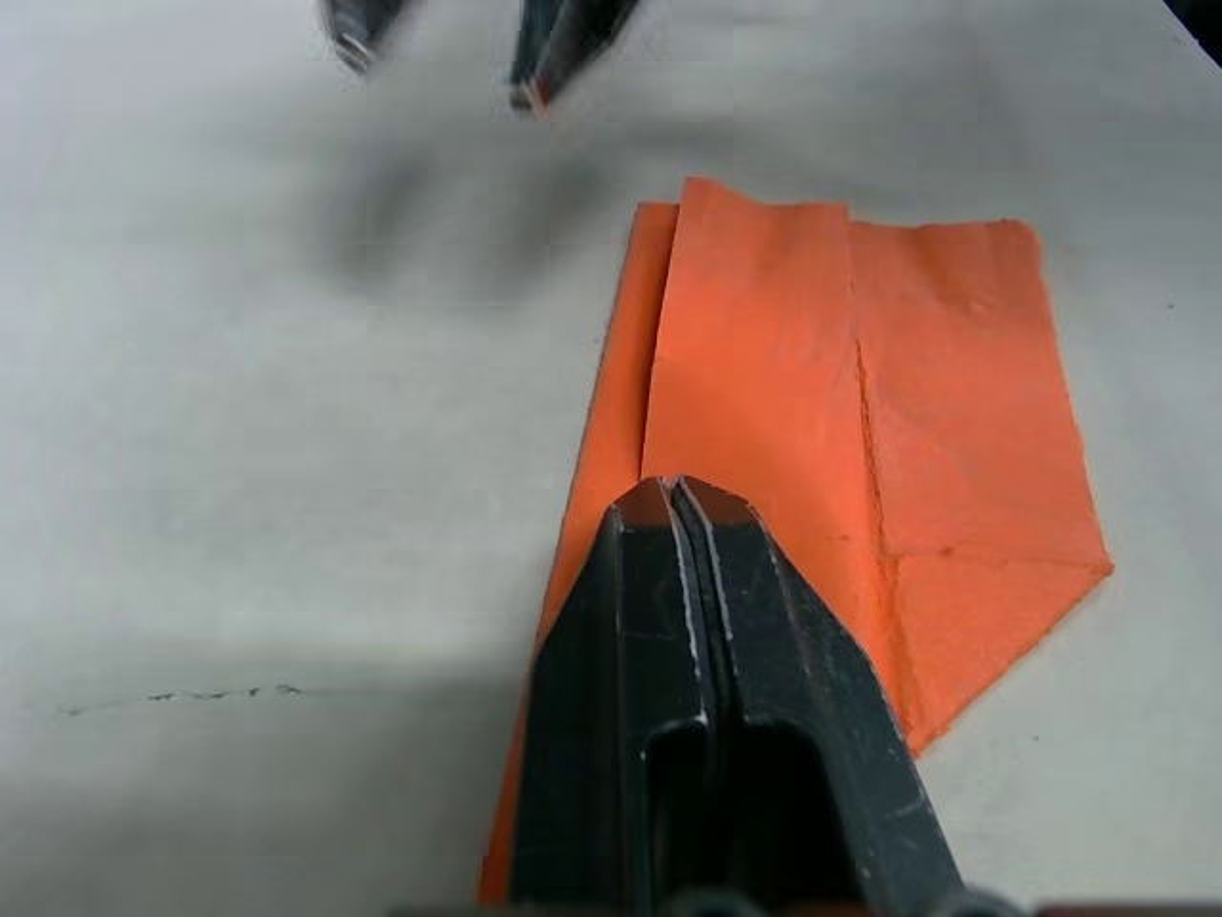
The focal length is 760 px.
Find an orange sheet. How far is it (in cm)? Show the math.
Location: (850, 373)
Edge pixels: (595, 397), (1095, 517)
Size in pixels = √((1095 - 595)² + (517 - 397)²) = 514 px
Real size ≈ 7.3 cm
Depth = focal length · real size / size in pixels = 760 · 7.3 / 514 = 10.8 cm
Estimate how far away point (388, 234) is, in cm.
14.7
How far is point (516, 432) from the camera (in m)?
0.118
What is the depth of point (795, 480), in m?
0.102
